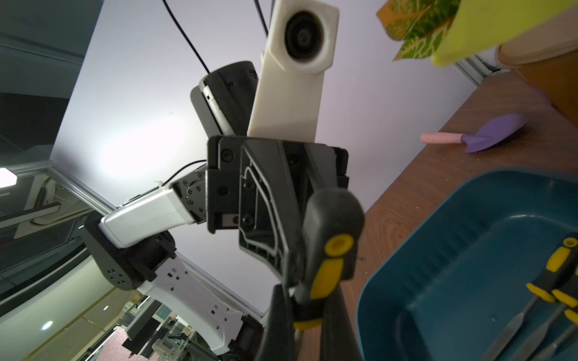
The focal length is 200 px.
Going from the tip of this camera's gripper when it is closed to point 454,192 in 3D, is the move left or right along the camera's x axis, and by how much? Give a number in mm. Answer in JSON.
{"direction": "right", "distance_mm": 192}

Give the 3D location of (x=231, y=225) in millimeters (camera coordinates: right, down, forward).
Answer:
(-46, 30, 147)

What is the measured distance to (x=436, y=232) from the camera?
25.3cm

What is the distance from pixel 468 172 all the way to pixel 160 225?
501mm

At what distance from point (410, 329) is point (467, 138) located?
0.342 m

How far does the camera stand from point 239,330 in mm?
418

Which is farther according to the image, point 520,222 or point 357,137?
point 357,137

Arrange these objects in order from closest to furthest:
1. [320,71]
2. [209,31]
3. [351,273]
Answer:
[351,273]
[320,71]
[209,31]

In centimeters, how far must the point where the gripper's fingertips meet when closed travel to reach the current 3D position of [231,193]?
7.7

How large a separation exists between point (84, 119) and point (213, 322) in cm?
70.1

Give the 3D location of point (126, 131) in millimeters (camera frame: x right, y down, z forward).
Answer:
(-521, -143, 622)

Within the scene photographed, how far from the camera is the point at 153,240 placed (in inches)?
14.15

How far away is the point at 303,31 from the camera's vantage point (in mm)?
112

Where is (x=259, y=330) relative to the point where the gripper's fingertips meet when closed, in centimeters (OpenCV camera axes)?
(-8.0, 25.8, 35.4)

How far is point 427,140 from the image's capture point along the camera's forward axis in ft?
1.683

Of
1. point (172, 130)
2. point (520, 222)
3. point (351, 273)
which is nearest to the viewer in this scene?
point (351, 273)

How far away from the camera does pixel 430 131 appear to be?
0.546 metres

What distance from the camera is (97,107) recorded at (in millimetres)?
612

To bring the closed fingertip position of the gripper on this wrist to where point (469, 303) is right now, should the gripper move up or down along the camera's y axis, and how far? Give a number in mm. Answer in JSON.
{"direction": "down", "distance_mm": 77}

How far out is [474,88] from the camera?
51.2 cm

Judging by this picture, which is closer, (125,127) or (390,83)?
(390,83)

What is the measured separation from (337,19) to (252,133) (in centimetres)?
7.6

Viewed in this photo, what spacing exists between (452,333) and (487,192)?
0.153m

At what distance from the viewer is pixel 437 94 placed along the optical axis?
0.528 m

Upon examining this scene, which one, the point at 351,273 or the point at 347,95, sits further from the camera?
the point at 347,95

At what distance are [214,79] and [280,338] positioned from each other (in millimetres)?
188

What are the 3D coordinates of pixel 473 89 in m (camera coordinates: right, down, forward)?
(0.449, -0.218, 0.513)
